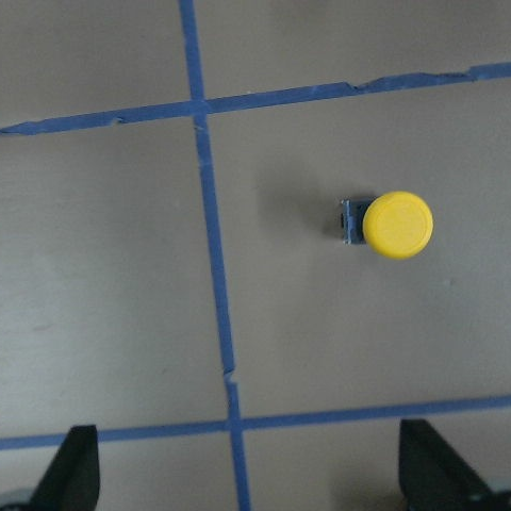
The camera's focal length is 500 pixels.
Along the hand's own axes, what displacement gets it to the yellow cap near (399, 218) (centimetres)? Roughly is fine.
10 to the right, 6 up and 13 forward
